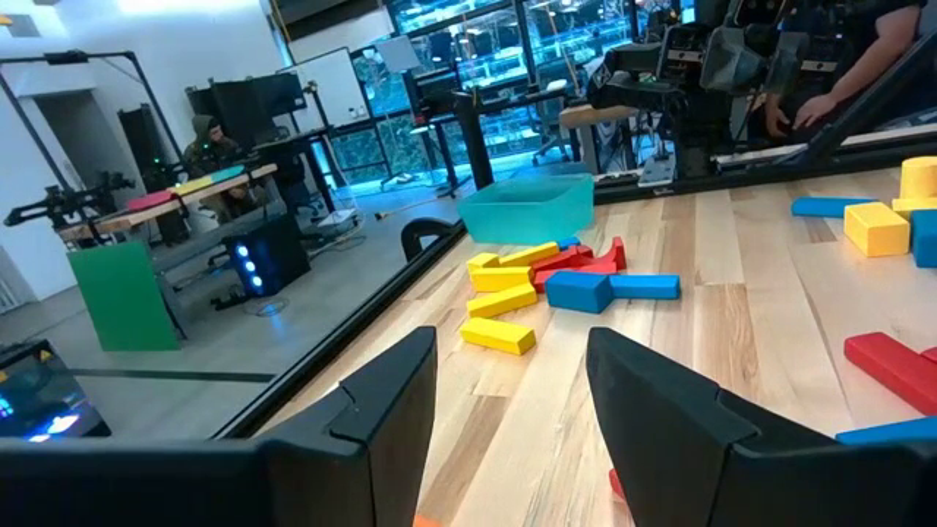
Q: Name the side of the red block at (883, 357) where the long blue block at (633, 286) isn't, right or left.
A: left
B: right
A: B
Q: Suppose the robot picks up the red block at (883, 357), then the long blue block at (633, 286). Which way does its hand move between the picks, right or left?
A: right
B: left
A: B
Q: If the arm drove the camera straight at either of the long blue block at (633, 286) or the red block at (883, 357) at the same speed, which would leave more time to stop before impact?
A: the long blue block
B: the red block
A: A
